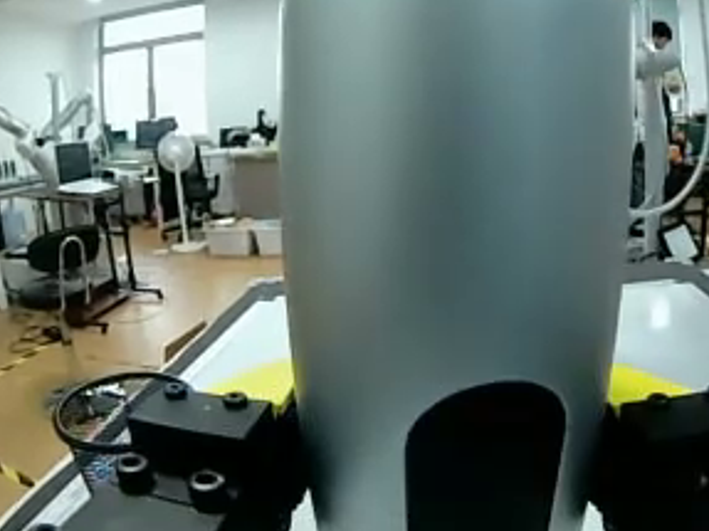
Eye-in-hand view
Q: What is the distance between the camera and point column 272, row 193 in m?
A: Maybe 4.20 metres.
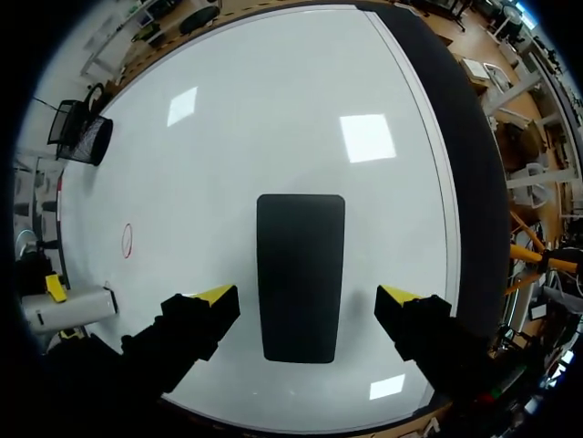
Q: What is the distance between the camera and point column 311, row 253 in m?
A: Maybe 0.10 metres.
